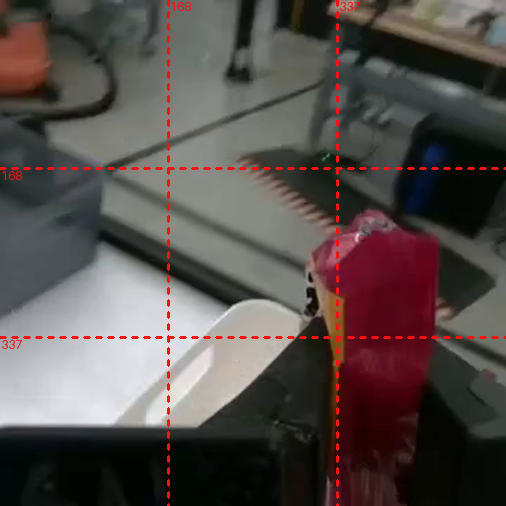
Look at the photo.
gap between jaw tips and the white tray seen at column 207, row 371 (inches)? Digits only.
7.2
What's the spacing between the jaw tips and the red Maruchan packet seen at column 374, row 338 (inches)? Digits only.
1.4
